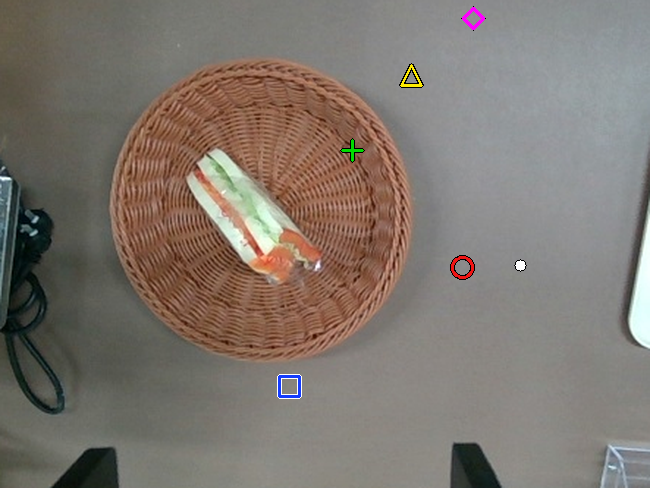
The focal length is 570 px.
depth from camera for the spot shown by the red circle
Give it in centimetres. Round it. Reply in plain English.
Approximately 60cm.

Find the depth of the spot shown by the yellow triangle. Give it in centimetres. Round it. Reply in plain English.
Estimated at 58cm.

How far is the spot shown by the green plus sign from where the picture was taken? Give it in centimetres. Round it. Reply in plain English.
Close to 58cm.

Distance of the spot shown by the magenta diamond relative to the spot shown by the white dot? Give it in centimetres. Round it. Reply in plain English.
It's about 26cm.

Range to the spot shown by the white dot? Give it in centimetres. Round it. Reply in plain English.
The camera is 60cm from the spot shown by the white dot.

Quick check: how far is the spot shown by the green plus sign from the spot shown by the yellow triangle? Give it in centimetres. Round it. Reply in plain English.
About 10cm.

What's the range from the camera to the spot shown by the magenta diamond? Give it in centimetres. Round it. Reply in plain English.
I'd say 57cm.

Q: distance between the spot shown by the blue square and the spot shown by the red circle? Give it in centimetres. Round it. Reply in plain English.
Around 23cm.

